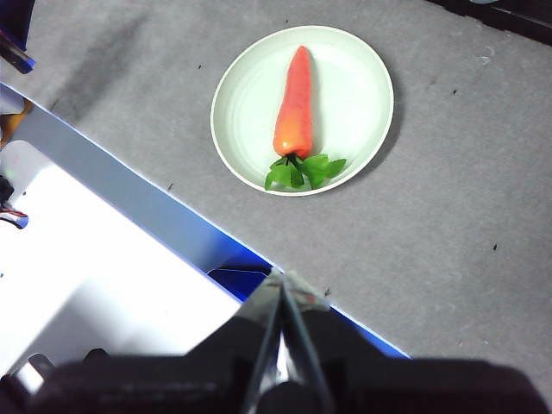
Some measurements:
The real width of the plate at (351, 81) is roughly 0.20 m.
